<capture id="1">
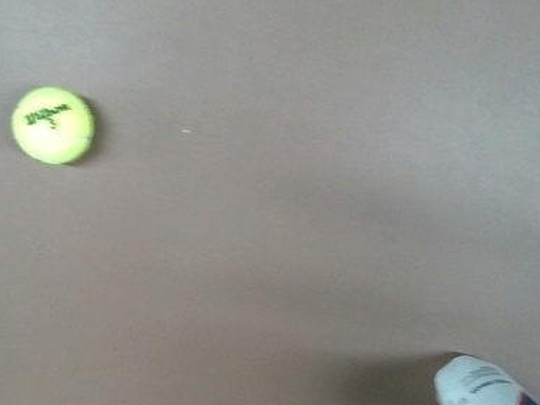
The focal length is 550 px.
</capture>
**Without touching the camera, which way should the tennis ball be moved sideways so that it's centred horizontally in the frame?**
right

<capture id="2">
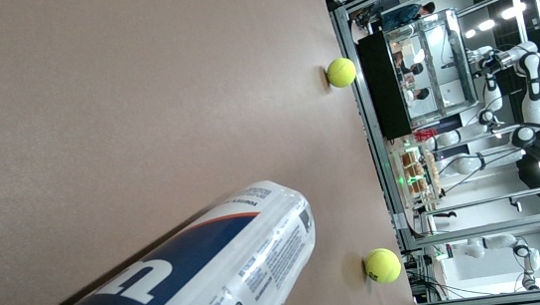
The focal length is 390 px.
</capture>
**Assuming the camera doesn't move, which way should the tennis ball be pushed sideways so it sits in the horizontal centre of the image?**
left

